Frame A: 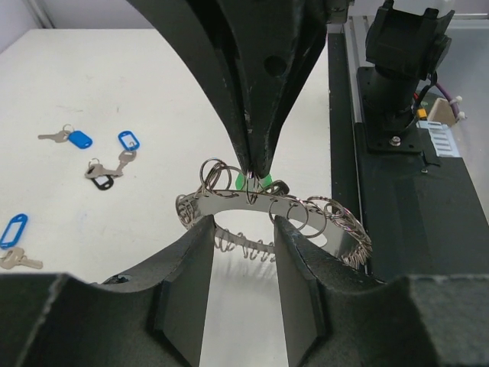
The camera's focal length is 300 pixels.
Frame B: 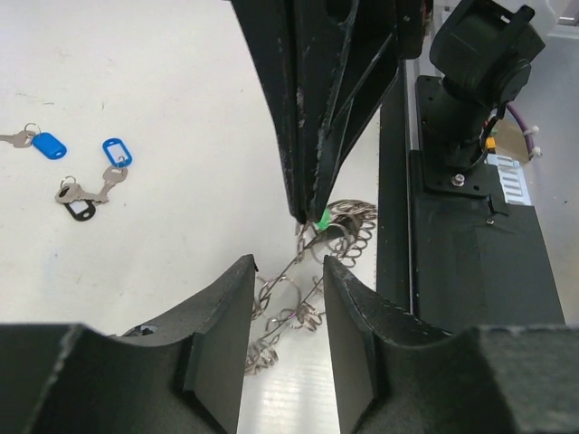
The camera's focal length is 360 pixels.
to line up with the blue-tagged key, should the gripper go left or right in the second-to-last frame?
left
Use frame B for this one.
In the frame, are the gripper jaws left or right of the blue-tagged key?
right
